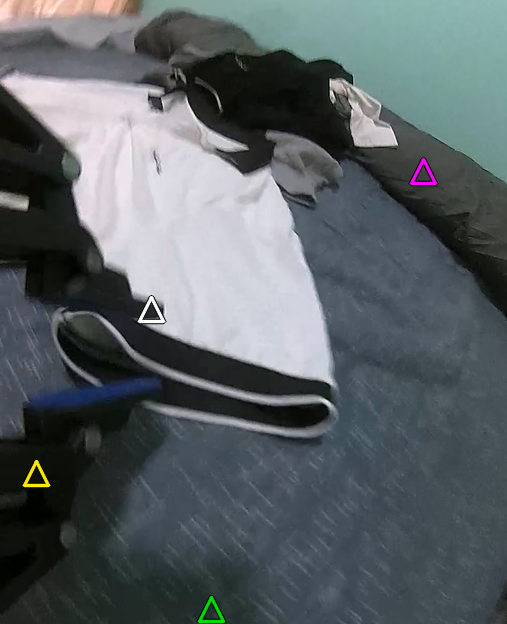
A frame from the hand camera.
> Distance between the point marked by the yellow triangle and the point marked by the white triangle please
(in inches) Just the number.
2.7
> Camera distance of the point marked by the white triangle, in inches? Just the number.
4.2
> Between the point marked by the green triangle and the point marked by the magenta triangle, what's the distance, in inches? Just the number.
30.6
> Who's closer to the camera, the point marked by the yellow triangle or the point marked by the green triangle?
point marked by the yellow triangle
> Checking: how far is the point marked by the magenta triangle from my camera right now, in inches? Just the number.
23.2
